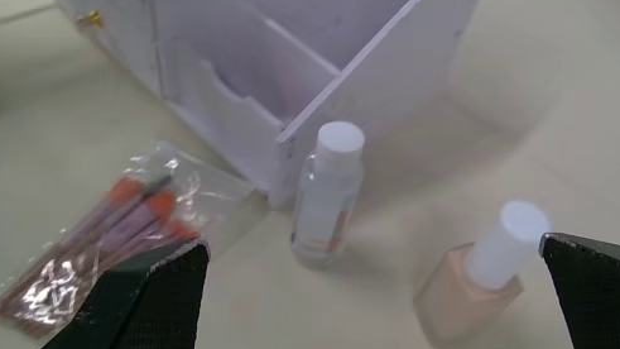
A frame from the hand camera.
The real-world width of the beige bottle at [482, 275] is close to 3.7 cm.
Looking through the camera, the beige bottle at [482, 275] is about 24.2 cm away.
